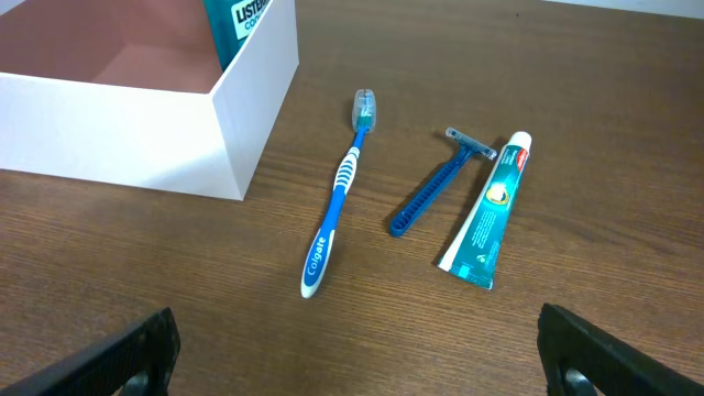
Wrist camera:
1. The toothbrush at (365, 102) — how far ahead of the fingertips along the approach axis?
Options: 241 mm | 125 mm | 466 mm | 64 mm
241 mm
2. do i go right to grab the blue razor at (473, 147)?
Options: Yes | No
Yes
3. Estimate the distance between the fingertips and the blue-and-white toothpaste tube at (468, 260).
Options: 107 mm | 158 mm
158 mm
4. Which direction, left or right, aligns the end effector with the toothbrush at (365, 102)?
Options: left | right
right
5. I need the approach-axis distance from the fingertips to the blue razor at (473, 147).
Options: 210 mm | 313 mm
210 mm
